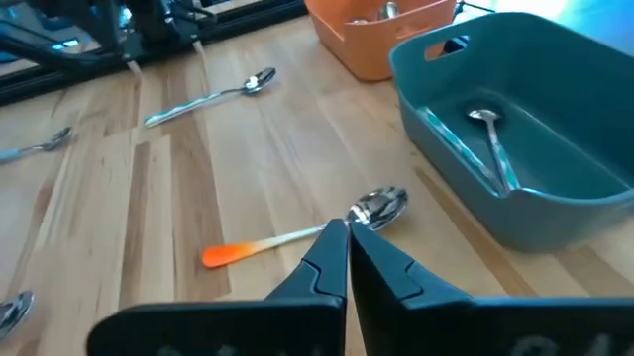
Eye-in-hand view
Seen from the camera, the silver spoon at (496, 147) lies at a depth of 11.0 inches.
Between the silver spoon at (496, 147) and the spot at (200, 227), the distance is 10.6 inches.
The camera is separated from the spot at (200, 227) by 11.2 inches.
A straight line from the spot at (580, 238) to the spot at (40, 37) would be 28.2 inches long.
Looking through the camera, the spot at (353, 136) is about 13.1 inches away.
